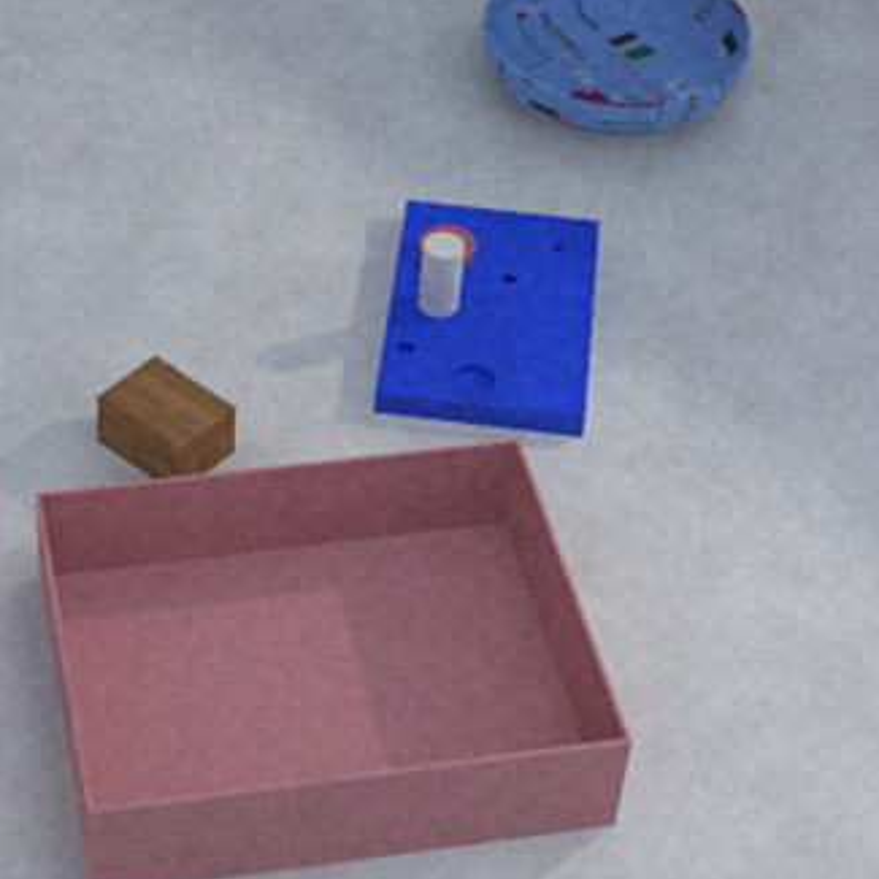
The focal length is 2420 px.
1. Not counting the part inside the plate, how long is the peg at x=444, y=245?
~0.042 m
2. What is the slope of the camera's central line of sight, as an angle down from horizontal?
~44°
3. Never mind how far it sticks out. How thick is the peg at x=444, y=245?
~0.022 m
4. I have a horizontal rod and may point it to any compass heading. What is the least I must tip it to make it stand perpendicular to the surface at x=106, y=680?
~90°
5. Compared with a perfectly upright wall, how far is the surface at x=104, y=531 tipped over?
~0°
